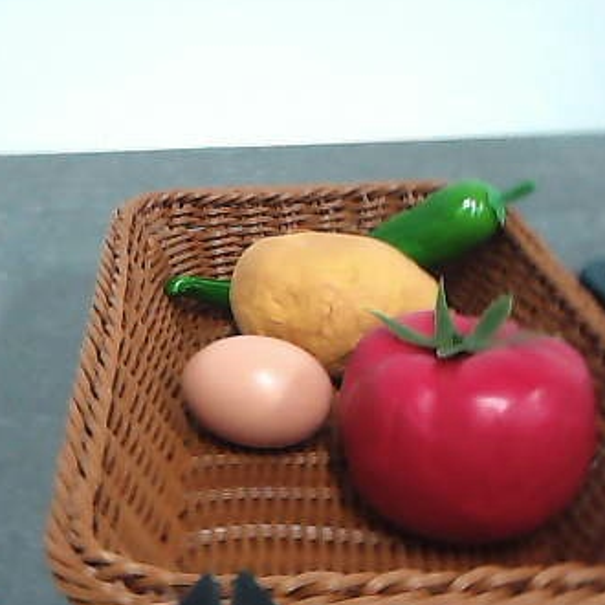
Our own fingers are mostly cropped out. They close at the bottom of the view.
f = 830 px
sideways move needed to align with the tomato located at (468, 439) (inches)? Digits only. Use signs: + is right. 2.8
What distance is the tomato located at (468, 439) from the camera at (inches)? Digits only. 9.6
How far do I need to slide sideways to line up with the potato located at (327, 296) (inches)? Digits only. Count right as positive. 1.6
if the hand moves 9 inches straight ahead, does it still fall short of the brown woven wicker basket located at (123, 510)
Return a boolean. False
